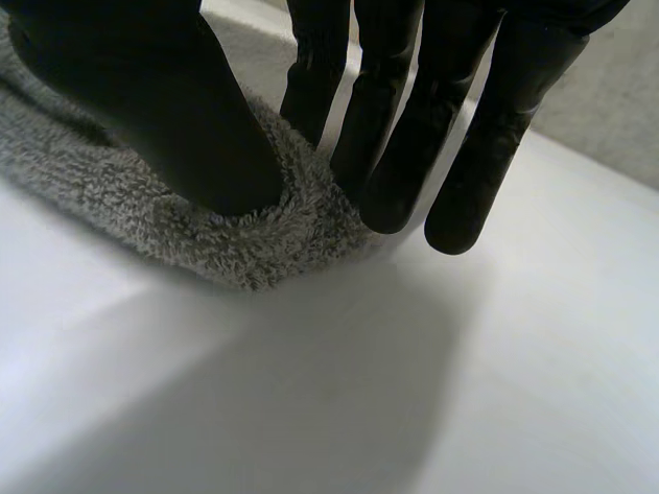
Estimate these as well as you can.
Give me the range from the camera to the spot at (60, 380).
Approximately 178 mm.

Q: distance between the spot at (571, 212) and the spot at (577, 125)?
Approximately 229 mm.

Which one is more in the foreground, the spot at (567, 76) or the spot at (571, 212)?
The spot at (571, 212).

Find the depth of the spot at (612, 79).
Approximately 525 mm.

In the actual world, the spot at (567, 76) is how far from the spot at (530, 227)?
Approximately 317 mm.

Compare the depth of the spot at (577, 125) and the spot at (530, 227). Which is farther?
The spot at (577, 125).

If I drew a straight line from the spot at (60, 380) to the spot at (634, 78), how long would it be?
Approximately 660 mm.

